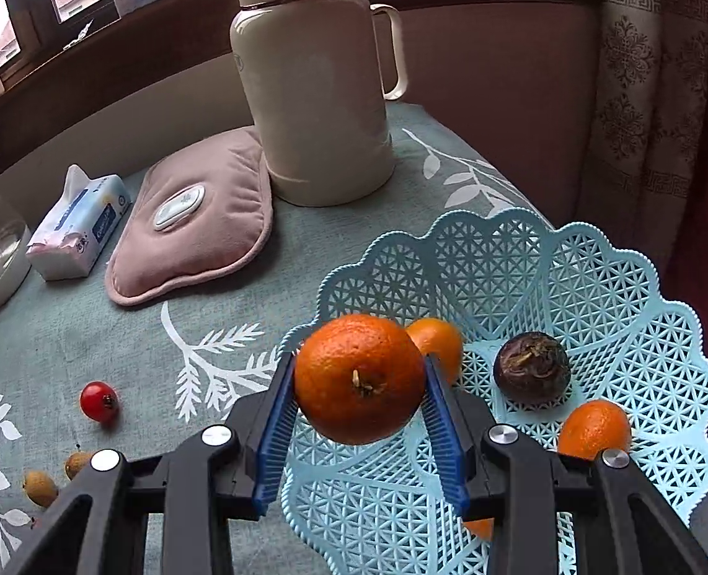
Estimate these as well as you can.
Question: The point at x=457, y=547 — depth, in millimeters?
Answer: 139

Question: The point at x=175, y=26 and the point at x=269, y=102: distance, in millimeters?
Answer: 285

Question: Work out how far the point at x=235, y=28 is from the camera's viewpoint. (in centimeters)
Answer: 24.3

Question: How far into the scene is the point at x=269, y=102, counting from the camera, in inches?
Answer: 11.0

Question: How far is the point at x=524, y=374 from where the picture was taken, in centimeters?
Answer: 17.6

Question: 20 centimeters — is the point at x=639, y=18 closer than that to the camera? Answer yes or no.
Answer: no

